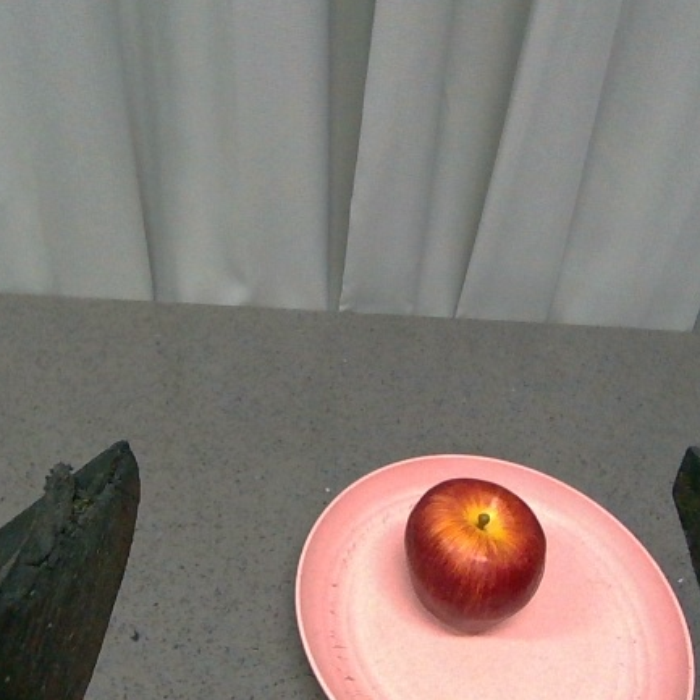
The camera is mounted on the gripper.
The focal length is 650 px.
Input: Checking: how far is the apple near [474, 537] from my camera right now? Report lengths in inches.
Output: 14.0
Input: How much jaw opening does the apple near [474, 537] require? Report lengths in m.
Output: 0.081
